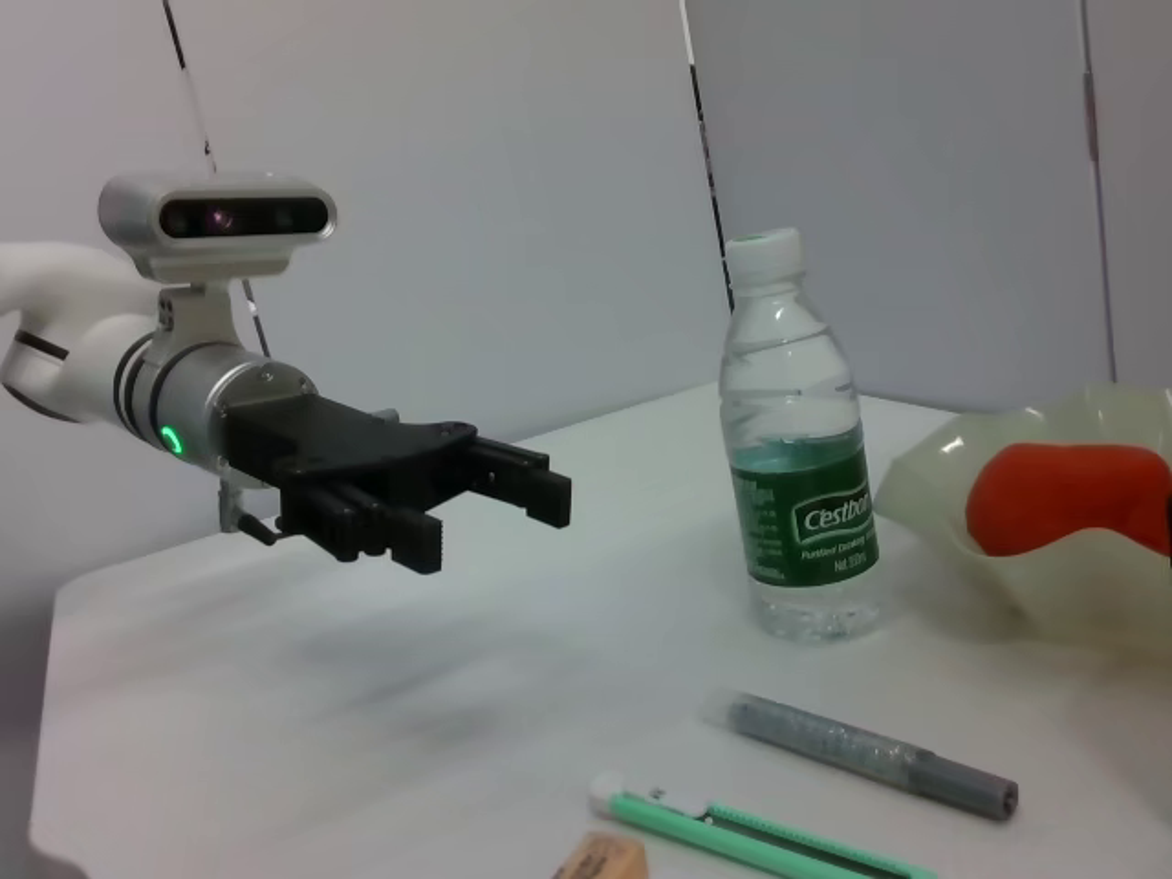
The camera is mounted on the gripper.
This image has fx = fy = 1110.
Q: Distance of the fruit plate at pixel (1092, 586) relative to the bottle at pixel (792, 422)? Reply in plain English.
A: The Euclidean distance from the bottle at pixel (792, 422) to the fruit plate at pixel (1092, 586) measures 12.8 cm.
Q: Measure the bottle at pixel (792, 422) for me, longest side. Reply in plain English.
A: In real life, the bottle at pixel (792, 422) is about 17.7 cm long.
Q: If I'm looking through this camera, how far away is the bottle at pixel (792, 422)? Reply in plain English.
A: The distance between the lens and the bottle at pixel (792, 422) is 46.1 cm.
